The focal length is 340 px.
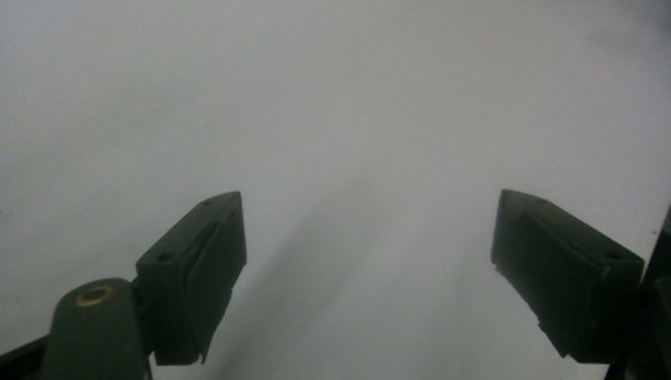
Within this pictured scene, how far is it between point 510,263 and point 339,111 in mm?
114

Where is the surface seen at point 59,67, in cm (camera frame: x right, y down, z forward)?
(-12.9, -5.7, 15.9)

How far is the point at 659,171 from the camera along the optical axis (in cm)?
20.4

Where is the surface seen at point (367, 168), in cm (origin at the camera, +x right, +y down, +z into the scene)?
(1.6, -1.0, 16.6)

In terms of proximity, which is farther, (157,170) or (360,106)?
(360,106)

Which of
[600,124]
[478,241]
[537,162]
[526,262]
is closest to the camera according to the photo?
[526,262]

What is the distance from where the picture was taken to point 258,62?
18.0 centimetres

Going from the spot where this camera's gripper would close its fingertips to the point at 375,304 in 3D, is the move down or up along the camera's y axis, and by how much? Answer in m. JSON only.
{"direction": "down", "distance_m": 0.039}

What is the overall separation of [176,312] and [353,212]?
99mm

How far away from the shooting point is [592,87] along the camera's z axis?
0.727ft

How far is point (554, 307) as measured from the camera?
0.074 metres

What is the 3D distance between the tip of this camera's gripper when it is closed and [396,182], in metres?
0.057

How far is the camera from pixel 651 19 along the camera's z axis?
26.4cm

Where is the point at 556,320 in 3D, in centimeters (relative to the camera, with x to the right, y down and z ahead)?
(4.8, 2.8, 7.4)

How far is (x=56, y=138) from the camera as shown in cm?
14.5

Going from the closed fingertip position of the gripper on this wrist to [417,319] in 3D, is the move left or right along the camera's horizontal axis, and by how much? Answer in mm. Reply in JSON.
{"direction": "right", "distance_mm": 24}

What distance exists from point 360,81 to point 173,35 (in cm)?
10.1

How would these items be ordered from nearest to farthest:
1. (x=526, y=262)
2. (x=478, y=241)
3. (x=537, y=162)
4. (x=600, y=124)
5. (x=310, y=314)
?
(x=526, y=262), (x=310, y=314), (x=478, y=241), (x=537, y=162), (x=600, y=124)

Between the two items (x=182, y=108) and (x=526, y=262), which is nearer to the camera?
(x=526, y=262)

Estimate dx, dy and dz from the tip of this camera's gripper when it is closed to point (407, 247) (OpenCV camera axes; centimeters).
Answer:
(2.2, 1.8, 4.0)

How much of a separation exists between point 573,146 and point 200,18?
0.223 metres

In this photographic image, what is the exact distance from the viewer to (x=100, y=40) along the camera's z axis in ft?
0.553

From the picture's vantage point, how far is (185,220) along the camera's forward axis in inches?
3.18

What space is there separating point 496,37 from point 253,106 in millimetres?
166

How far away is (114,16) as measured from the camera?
0.176m

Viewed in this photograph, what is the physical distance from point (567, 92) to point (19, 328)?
0.959 feet

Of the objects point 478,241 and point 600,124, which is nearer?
point 478,241
